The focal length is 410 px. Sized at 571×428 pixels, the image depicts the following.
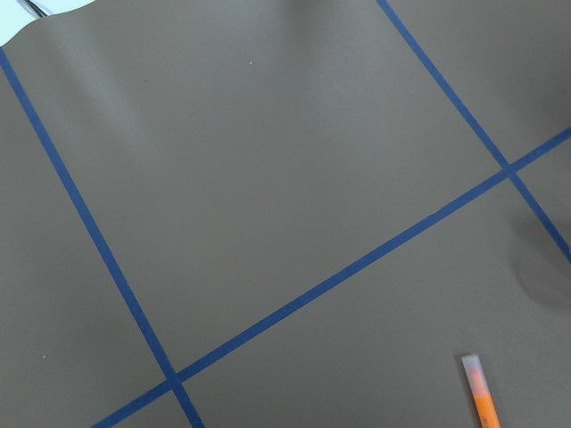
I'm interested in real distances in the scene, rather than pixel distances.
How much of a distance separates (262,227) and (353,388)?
17.8 cm

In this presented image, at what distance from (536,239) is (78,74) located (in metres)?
0.515

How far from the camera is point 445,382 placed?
1.305 ft

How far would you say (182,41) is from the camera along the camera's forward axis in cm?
45.7

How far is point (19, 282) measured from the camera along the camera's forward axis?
40.1 centimetres

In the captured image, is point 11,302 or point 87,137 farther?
point 87,137

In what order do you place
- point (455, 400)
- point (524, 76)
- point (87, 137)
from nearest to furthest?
point (455, 400) < point (87, 137) < point (524, 76)

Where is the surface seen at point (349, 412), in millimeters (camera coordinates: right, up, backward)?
(60, -185, -389)

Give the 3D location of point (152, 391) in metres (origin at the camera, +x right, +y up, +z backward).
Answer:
(-0.125, -0.165, -0.386)

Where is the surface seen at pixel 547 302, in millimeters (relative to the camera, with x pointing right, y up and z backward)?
(264, -88, -417)

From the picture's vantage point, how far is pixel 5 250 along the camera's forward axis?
406 millimetres

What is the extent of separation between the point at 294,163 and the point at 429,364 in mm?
240

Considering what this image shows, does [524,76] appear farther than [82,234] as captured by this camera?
Yes

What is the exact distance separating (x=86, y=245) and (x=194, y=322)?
13.3 centimetres

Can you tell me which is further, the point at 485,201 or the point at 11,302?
the point at 485,201

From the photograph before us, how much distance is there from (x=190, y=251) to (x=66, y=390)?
0.559ft

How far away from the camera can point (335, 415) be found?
38.8cm

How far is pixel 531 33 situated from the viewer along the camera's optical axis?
1.566 feet

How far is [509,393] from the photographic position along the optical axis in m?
0.398

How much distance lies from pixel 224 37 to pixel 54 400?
40.4cm

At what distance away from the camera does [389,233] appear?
425 millimetres

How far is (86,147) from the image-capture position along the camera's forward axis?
0.429 m

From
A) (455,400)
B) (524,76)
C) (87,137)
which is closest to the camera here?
(455,400)
